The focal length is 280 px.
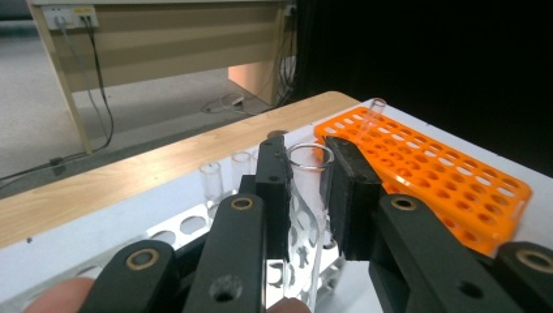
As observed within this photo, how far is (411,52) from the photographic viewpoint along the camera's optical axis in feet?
3.672

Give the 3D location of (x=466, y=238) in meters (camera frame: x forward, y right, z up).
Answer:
(0.293, 0.198, -0.085)

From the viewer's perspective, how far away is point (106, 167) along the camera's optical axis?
1.276ft

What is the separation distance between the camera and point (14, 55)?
247.2 cm

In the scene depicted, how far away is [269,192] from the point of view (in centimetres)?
8.1

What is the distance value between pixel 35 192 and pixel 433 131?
60.7cm

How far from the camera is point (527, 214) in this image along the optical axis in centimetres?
36.1

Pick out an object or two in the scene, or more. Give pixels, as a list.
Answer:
- clear glass tube (307, 215)

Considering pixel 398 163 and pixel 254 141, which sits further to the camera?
pixel 254 141

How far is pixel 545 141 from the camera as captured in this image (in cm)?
86.3

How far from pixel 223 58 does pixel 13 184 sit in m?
1.170

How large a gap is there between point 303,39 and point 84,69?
3.295 feet

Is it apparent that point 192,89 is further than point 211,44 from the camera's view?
Yes

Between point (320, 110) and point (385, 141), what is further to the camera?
point (320, 110)

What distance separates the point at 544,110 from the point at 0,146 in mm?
2314

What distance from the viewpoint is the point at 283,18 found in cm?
168.1

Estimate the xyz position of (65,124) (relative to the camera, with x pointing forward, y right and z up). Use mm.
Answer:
(1655, -1241, 189)

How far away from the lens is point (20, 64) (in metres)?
2.323
